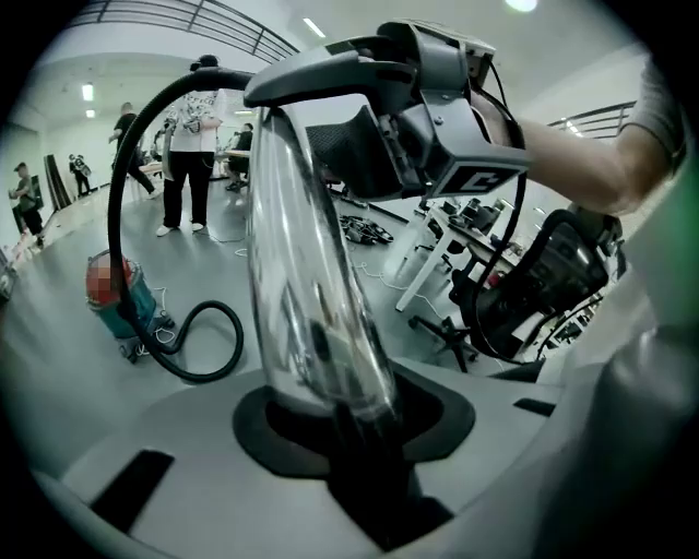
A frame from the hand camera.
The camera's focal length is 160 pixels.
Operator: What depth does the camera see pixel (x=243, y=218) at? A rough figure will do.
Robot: It's 176cm away.
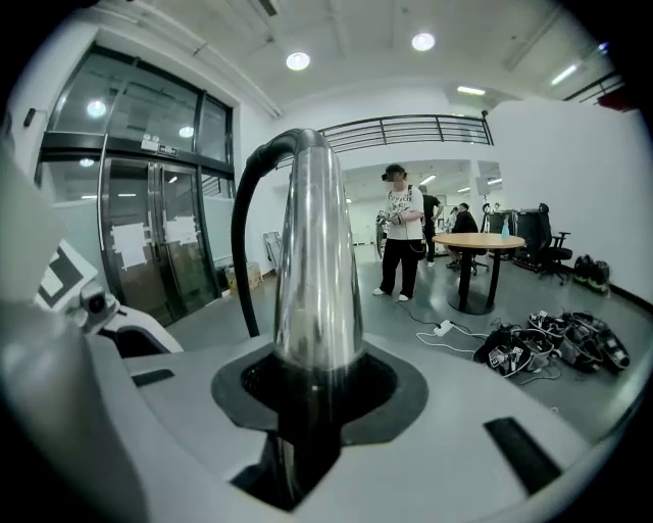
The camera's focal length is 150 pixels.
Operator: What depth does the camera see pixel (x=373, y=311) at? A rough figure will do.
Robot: It's 172cm away.
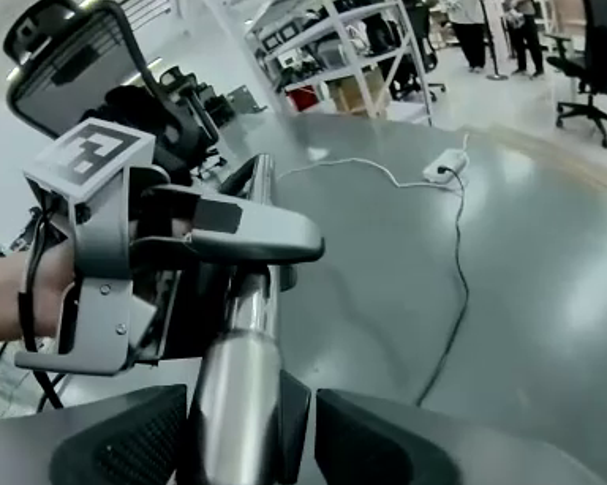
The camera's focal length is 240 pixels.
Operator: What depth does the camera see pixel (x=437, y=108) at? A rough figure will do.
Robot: It's 226cm away.
